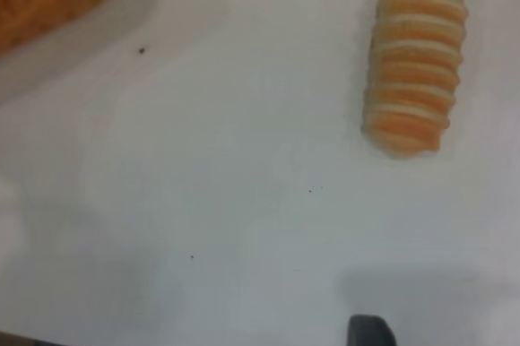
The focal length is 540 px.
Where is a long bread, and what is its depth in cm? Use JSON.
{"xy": [416, 77], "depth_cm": 37.1}
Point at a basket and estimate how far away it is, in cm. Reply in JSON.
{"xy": [17, 27], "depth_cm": 44.7}
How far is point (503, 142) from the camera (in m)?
0.400
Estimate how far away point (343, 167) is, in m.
0.413
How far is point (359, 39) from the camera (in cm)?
42.2
